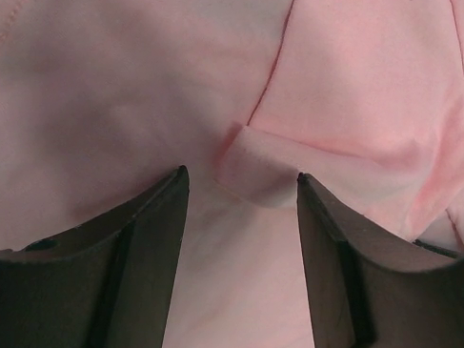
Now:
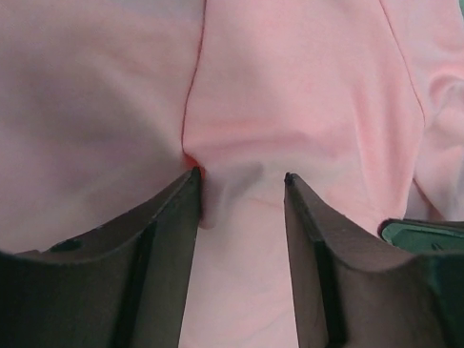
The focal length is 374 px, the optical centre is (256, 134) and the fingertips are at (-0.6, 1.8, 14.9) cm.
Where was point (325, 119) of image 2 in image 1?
[380, 148]
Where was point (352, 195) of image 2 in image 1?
[389, 220]
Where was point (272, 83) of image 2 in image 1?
[336, 109]
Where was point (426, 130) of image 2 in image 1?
out of view
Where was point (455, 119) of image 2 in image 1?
out of view
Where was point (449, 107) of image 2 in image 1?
out of view
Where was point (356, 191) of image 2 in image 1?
[394, 217]
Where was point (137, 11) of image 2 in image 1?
[219, 25]
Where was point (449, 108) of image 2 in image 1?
out of view
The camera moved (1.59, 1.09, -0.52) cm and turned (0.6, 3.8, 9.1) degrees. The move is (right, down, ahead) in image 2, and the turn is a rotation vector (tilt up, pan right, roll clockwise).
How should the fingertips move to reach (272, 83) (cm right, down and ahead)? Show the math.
Same point in image 1: (336, 109)
Lens distortion: small
Corrected for the turn = (336, 109) rotated by (-0.6, -3.8, -9.1) degrees = (306, 103)
Disparity in x = 306 - 272 = 34 px
Pixels from centre = 306 - 256 = 50 px
Depth = (focal length · move right - pixels from centre · move ahead) / disparity = (374 · 1.59 - 50 · (-0.52)) / 34 = (594.66 - (-26)) / 34 = 620.66 / 34 = 18.3 cm
Right of the camera = (x - centre x) · depth / focal length = (272 - 256) · 18.3 / 374 = 0.8 cm
Down from the camera = (y - centre y) · depth / focal length = (83 - 134) · 18.3 / 374 = -2.5 cm
From the fingertips = (right, down, depth) - fingertips = (0.8, -2.5, 18.3) - (-0.6, 1.8, 14.9) = (1.4, -4.3, 3.4) cm
Between the fingers? no
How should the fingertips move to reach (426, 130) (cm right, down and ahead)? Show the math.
Same point in image 1: out of view, so can't triangulate
Depth ≈ 26.9 cm
Right of the camera = (x - centre x) · depth / focal length = (426 - 256) · 26.9 / 374 = 12.2 cm
Down from the camera = (y - centre y) · depth / focal length = (130 - 134) · 26.9 / 374 = -0.3 cm
From the fingertips = (right, down, depth) - fingertips = (12.2, -0.3, 26.9) - (-0.6, 1.8, 14.9) = (12.8, -2.1, 12.0) cm
Between the fingers? no
